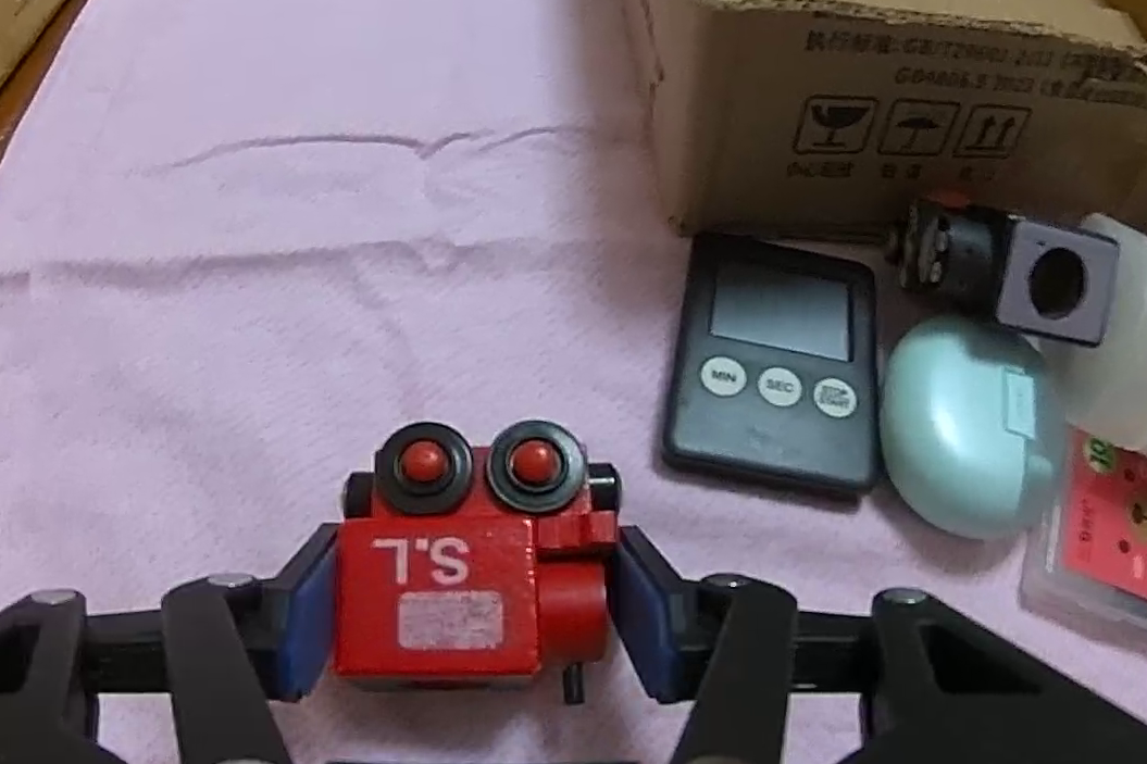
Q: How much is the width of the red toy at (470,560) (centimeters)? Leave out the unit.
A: 4.7
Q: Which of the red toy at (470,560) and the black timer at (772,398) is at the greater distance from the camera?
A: black timer
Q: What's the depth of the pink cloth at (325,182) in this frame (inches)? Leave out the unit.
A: 9.3
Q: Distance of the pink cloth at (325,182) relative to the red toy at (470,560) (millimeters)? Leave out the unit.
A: 142
